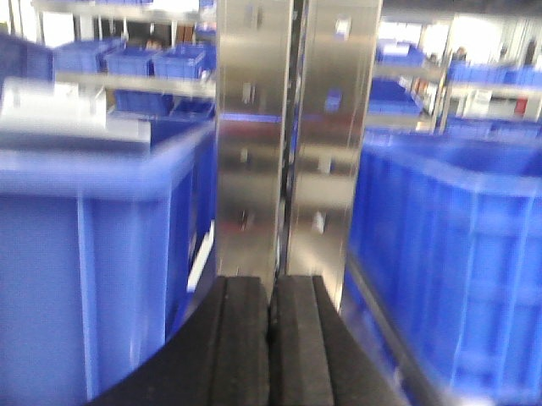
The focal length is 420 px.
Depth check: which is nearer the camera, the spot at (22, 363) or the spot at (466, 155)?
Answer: Should be the spot at (22, 363).
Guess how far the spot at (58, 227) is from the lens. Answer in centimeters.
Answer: Depth: 22.7 centimetres.
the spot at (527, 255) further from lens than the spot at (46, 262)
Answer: yes
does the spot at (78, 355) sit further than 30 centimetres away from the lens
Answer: no
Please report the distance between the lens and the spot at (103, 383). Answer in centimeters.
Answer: 26.3 centimetres, roughly.
